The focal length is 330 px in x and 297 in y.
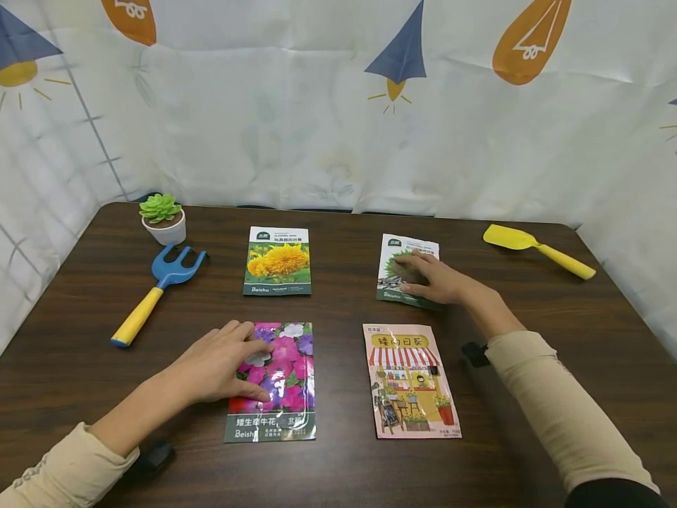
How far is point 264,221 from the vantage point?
2.144 feet

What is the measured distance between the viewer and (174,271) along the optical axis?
519 mm

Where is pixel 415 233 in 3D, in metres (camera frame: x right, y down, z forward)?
(0.162, -0.049, 0.706)

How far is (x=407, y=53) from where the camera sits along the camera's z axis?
45.3cm

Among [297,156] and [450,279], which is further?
[297,156]

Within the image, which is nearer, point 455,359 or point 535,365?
point 535,365

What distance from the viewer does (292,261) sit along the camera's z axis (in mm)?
591

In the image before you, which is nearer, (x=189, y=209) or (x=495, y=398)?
(x=495, y=398)

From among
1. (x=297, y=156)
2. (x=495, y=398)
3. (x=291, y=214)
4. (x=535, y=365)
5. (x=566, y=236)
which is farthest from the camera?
(x=566, y=236)

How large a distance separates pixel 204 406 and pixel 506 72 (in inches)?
25.76

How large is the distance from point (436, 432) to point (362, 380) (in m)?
0.114

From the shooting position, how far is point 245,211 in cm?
67.9

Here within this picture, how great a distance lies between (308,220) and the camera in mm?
667

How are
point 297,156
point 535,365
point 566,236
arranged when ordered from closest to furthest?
1. point 535,365
2. point 297,156
3. point 566,236

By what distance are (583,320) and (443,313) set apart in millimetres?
253

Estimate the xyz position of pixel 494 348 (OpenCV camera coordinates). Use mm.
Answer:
(190, 128, 414)

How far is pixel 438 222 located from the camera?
743mm

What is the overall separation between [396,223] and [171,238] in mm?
449

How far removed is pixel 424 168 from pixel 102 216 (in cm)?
63.5

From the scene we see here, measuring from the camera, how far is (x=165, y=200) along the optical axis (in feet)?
1.737

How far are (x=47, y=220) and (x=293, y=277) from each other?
40.7 cm

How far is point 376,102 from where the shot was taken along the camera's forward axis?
55.2 centimetres

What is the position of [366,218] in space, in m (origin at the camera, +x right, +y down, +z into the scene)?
(0.059, -0.086, 0.703)
